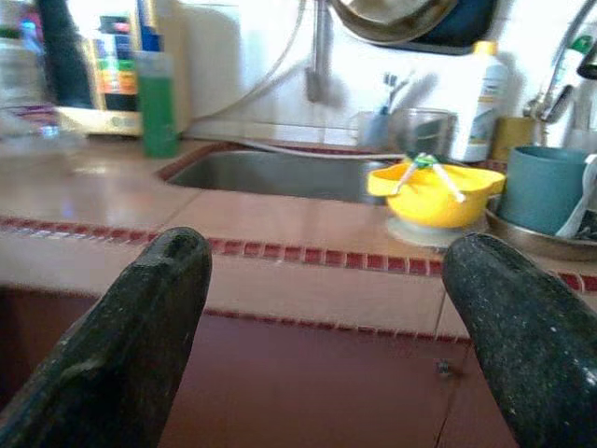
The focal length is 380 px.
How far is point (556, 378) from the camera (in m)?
0.06
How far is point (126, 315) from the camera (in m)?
0.06
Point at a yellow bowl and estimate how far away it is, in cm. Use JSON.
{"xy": [433, 192], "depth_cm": 35.5}
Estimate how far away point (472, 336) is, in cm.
8.8
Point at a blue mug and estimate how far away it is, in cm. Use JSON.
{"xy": [547, 187], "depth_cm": 35.4}
